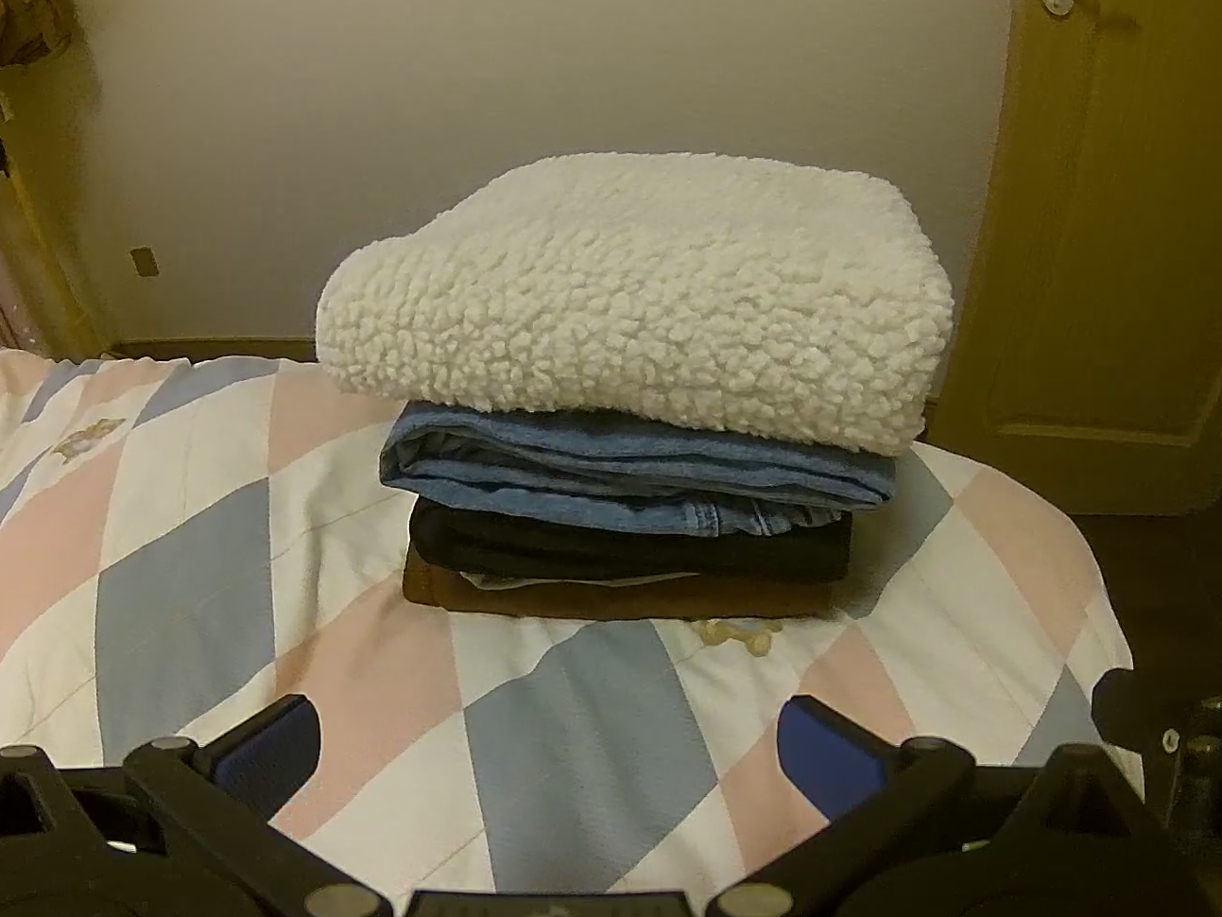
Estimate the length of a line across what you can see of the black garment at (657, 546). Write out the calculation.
True size ≈ 22.3 cm
Edges: (412, 536), (849, 554)
Size in the image = sqrt((849 - 412)^2 + (554 - 536)^2) = 437 px
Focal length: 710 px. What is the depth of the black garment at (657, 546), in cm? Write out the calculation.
Depth = focal length * true size / size in the image = 710 * 22.3 / 437 = 36.2 cm
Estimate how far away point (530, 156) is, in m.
1.202
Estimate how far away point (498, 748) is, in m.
0.341
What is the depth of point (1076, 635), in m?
0.338
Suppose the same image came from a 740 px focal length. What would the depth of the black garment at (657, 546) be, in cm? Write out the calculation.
Depth = focal length * true size / size in the image = 740 * 22.3 / 437 = 37.8 cm
